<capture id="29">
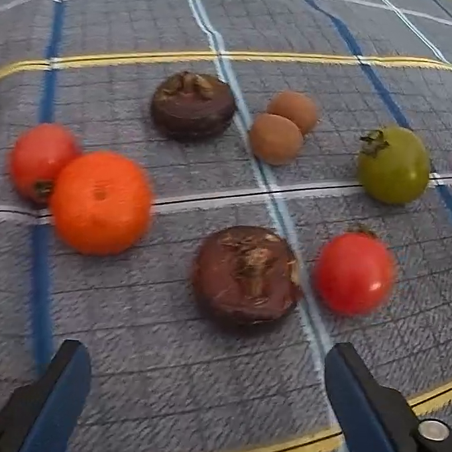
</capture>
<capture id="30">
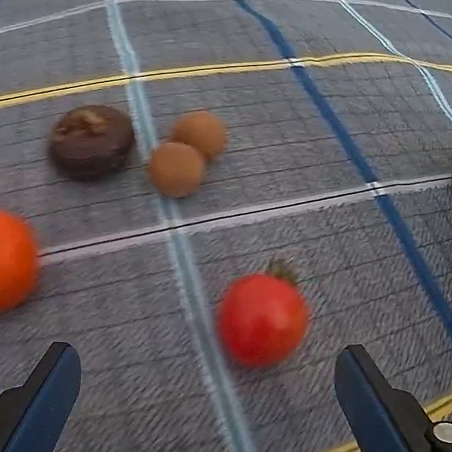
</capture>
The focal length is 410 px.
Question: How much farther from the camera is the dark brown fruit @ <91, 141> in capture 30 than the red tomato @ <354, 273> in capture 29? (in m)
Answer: 0.030m

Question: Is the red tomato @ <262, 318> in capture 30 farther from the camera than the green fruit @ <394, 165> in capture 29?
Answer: no

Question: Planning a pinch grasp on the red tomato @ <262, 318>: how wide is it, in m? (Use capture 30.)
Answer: 0.032m

